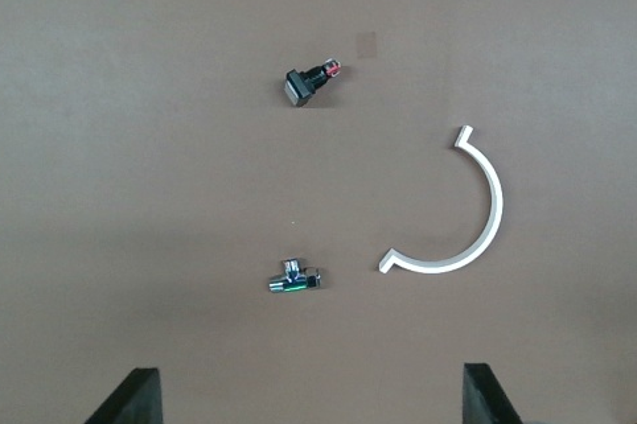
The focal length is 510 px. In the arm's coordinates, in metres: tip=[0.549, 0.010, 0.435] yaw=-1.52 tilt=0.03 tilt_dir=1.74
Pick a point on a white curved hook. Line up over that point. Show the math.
White curved hook: at (393, 256)
Going straight down, the gripper lands at: (350, 202)
Offset right in the image: about 0.049 m
Offset up in the image: about -0.064 m
Image right, in the arm's axes = (cos(yaw), sin(yaw)) = (cos(-1.52), sin(-1.52)) = (0.051, -0.999)
Image up, in the arm's axes = (-sin(yaw), cos(yaw)) = (0.999, 0.051)
Move = offset right * image right + offset up * image up = 0.049 * (0.051, -0.999) + (-0.064) * (0.999, 0.051) = (-0.061, -0.052) m
Goal = tip + move = (0.549, 0.010) + (-0.061, -0.052) = (0.488, -0.042) m
Length of the move = sqrt((-0.061)^2 + (-0.052)^2) = 0.080 m
Lined up before moving (within 0.02 m)? 0.080 >= 0.02, so no
